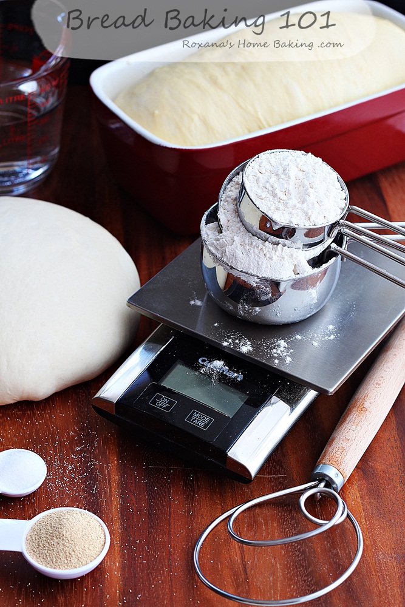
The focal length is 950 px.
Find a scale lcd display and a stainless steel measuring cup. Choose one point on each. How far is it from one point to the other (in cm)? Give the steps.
Scale lcd display: pixel (204, 389), depth ≈ 56.2 cm
Stainless steel measuring cup: pixel (268, 289), depth ≈ 54.8 cm
Offset across the image ≈ 7.0 cm
Depth offset = 56.2 − 54.8 = 1.4 cm
Distance = √(offset across the image² + depth offset²) = √(7.0² + 1.4²) = 7.1 cm
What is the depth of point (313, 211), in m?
0.532
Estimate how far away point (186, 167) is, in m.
0.649
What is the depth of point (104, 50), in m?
0.709
